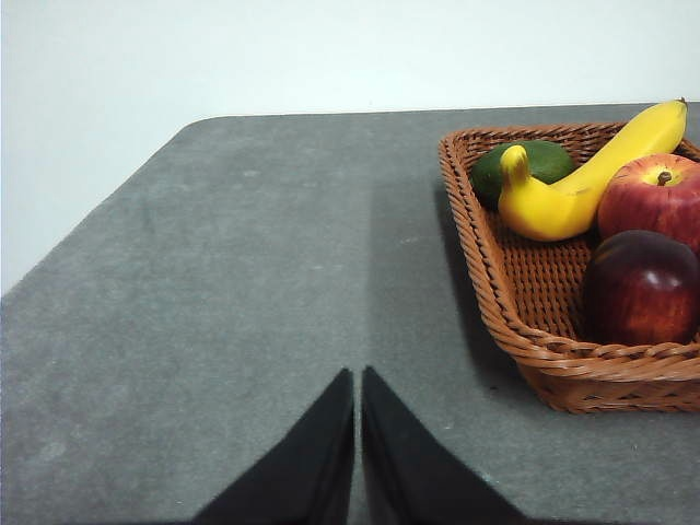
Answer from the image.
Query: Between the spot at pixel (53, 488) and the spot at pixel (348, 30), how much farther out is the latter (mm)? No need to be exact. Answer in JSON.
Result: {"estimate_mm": 424}
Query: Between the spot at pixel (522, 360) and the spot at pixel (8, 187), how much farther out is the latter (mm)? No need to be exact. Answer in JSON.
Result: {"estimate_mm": 559}
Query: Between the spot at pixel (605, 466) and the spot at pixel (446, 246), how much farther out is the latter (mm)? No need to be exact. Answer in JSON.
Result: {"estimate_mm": 168}
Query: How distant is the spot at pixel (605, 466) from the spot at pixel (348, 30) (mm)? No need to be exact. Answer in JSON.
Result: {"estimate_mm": 597}
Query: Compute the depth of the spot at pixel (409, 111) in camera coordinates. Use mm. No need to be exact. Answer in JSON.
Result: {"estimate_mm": 713}
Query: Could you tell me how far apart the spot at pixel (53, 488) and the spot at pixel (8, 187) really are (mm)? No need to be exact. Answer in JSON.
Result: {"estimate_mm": 707}
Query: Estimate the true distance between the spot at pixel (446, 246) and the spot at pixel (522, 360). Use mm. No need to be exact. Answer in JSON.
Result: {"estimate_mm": 193}
